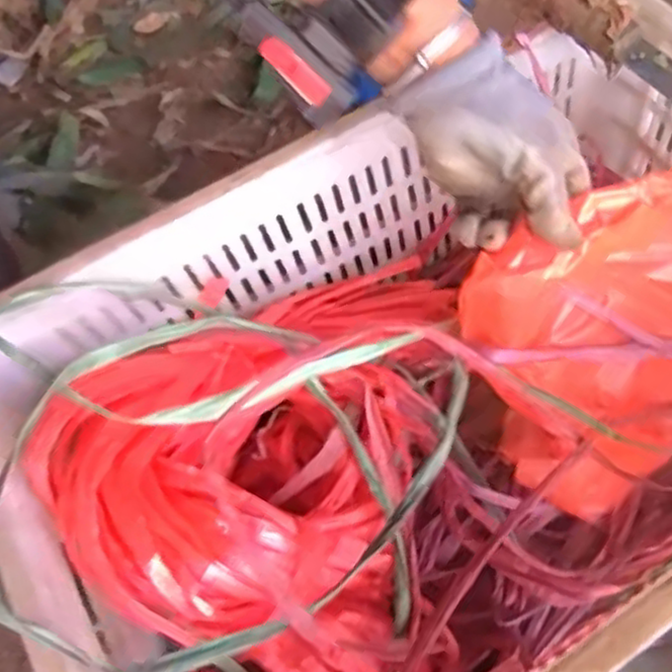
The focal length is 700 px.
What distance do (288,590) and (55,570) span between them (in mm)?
118

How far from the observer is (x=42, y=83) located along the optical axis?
1.076 metres

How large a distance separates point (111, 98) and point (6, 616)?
83.2 centimetres

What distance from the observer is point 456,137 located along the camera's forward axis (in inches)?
14.63

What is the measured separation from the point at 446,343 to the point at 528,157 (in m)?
0.128

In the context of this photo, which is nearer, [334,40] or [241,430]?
[334,40]

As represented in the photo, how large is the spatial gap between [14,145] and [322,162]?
0.681m

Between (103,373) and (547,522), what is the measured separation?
0.315 meters

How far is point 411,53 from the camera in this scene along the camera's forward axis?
0.352 meters

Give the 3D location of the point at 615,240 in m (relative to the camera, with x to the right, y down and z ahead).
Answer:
(0.179, -0.061, 0.421)

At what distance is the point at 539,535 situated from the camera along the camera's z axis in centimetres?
49.3

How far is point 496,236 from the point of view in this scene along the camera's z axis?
1.306ft

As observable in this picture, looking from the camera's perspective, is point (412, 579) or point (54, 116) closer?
point (412, 579)

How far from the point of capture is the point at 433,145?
0.381 metres

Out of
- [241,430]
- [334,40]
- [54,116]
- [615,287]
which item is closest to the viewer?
[334,40]

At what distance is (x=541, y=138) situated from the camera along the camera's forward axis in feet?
1.182

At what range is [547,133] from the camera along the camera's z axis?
36.2 centimetres

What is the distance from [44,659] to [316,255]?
0.303 meters

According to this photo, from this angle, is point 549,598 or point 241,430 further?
point 241,430

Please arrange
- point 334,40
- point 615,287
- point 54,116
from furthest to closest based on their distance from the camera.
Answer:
point 54,116 → point 615,287 → point 334,40

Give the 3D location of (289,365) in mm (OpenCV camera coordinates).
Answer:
(-25, 19, 460)

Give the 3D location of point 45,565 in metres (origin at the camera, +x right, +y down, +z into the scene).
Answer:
(-0.140, 0.115, 0.382)

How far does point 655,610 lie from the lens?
291mm
